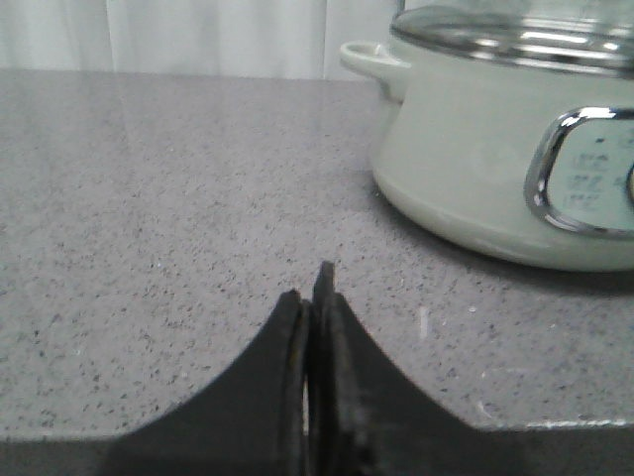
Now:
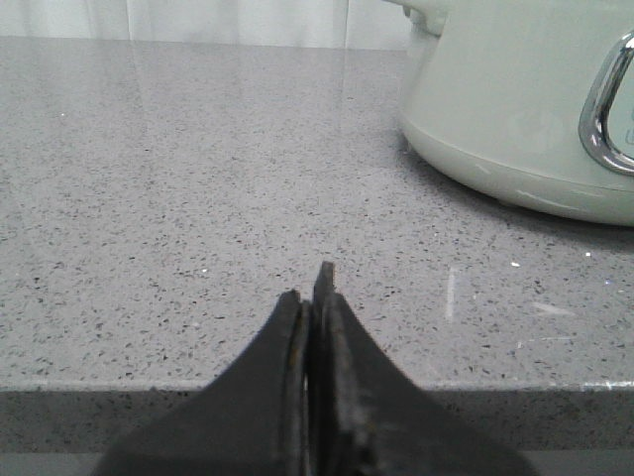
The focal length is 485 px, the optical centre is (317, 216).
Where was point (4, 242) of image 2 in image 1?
[4, 295]
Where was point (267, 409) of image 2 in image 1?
on the gripper
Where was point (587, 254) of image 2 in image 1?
[537, 298]
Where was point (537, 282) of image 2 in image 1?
[491, 326]
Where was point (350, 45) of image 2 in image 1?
[327, 77]
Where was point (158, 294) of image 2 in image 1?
[150, 345]
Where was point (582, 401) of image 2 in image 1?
[526, 439]
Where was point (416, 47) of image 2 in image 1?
[384, 105]
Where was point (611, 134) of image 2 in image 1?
[552, 198]
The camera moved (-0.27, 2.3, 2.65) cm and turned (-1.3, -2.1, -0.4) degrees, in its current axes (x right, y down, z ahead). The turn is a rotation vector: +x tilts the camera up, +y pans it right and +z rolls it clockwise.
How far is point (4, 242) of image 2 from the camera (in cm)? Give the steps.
In image 1: (4, 295)
Lens distortion: small
Corrected for the turn = (4, 295) rotated by (1.3, 2.1, 0.4) degrees = (29, 280)
Disparity in y = 280 - 242 = 38 px
Pixels from centre = 280 - 216 = 64 px
Depth = (focal length × move down - pixels from centre × move ahead) / disparity = (485 × 2.3 - 64 × 2.65) / 38 = (1115.5 - 169.6) / 38 = 945.9 / 38 = 24.9 cm
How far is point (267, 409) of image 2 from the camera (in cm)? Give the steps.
In image 1: it moves with the camera, so can't triangulate
Estimated depth ≈ 6.4 cm
